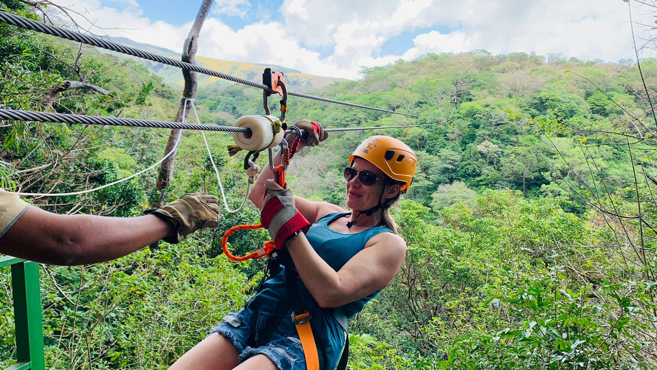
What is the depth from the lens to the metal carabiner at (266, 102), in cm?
151.7
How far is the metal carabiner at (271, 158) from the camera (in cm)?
144.6
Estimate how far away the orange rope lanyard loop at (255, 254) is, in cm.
165.2
